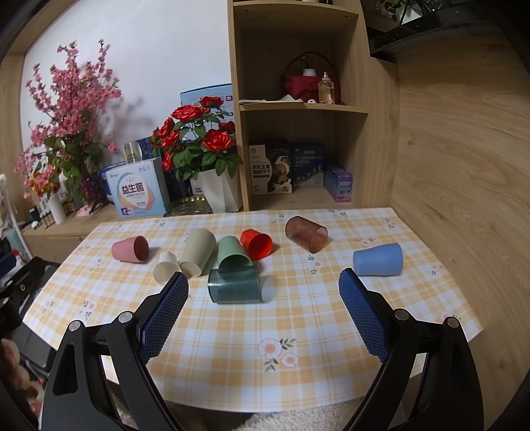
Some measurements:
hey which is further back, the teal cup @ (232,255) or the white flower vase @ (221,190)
the white flower vase

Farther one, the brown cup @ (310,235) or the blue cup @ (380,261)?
the brown cup

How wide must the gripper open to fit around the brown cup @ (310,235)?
6.6cm

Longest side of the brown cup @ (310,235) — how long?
11.2cm

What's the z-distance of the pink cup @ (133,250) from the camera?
44.4cm

